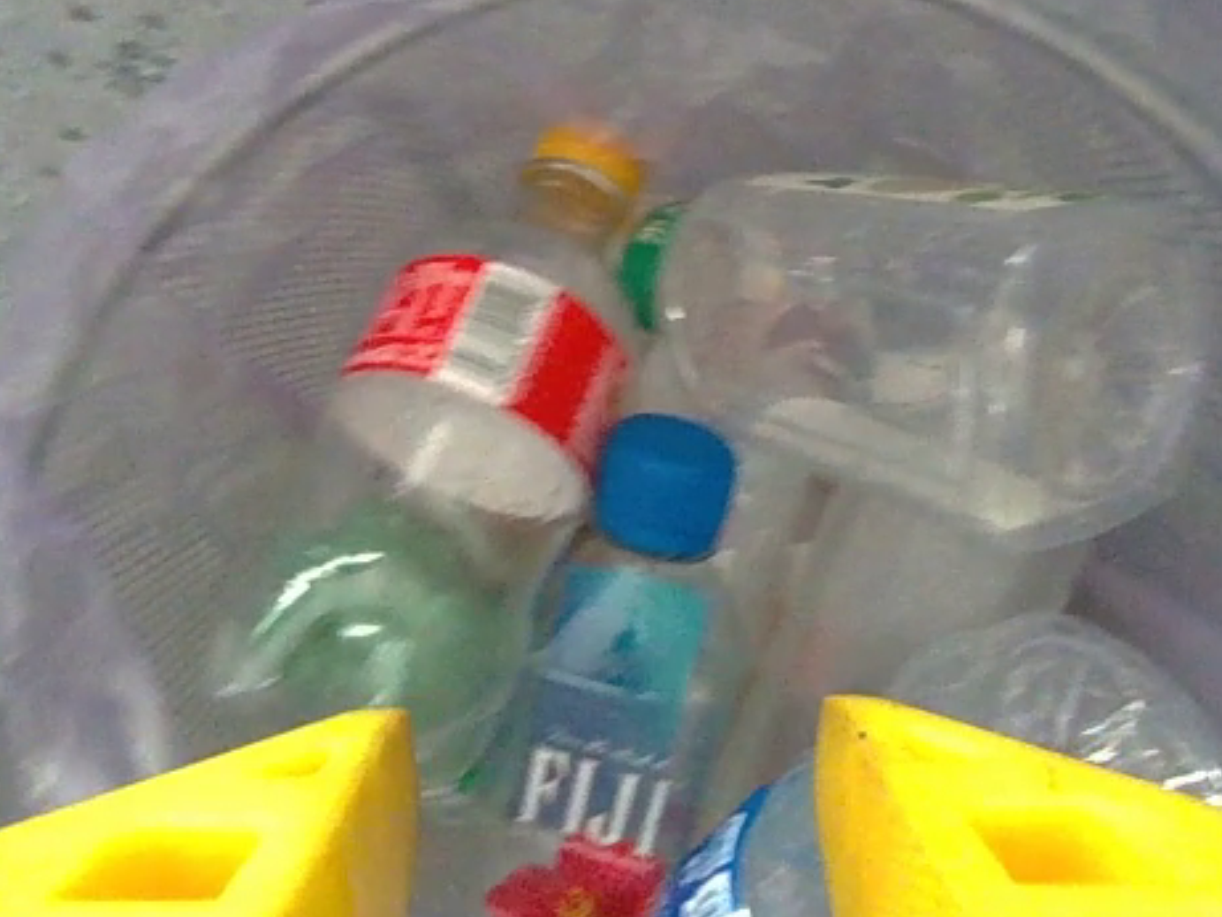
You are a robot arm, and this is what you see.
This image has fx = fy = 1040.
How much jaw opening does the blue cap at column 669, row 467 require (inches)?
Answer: My estimate is 1.1 in.
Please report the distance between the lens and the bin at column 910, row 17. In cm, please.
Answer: It's about 21.2 cm away.
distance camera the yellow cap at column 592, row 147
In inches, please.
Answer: Roughly 10.3 in from the viewpoint.
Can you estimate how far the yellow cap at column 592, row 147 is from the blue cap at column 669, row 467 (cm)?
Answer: roughly 8.6 cm
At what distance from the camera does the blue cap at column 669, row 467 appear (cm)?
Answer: Roughly 22.6 cm from the viewpoint.
